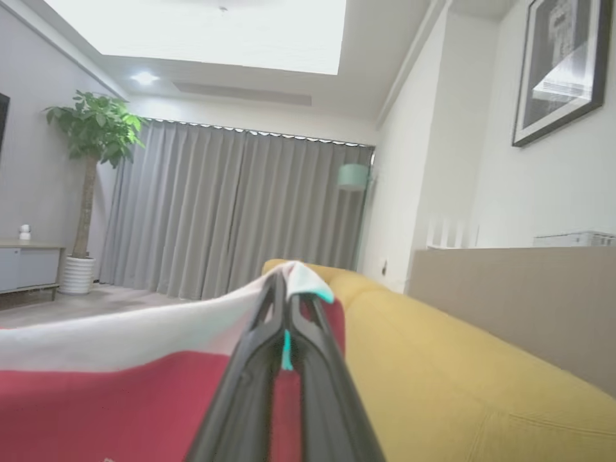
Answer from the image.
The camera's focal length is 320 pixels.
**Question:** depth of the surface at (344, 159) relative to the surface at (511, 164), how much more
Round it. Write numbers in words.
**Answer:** Two hundred forty-three centimetres.

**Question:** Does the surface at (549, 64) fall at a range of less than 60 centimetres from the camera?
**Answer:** No.

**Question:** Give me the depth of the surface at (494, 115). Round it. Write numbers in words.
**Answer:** One hundred seventy centimetres.

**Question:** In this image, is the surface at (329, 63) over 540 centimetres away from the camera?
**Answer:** No.

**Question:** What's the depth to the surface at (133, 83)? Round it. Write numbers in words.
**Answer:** Three hundred seventy-eight centimetres.

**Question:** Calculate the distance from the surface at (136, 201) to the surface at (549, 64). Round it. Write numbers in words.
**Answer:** Four hundred centimetres.

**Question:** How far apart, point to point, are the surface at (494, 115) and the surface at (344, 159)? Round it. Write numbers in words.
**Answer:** Two hundred twenty-six centimetres.

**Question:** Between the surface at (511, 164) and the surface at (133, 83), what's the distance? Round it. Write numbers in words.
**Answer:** Four hundred eight centimetres.

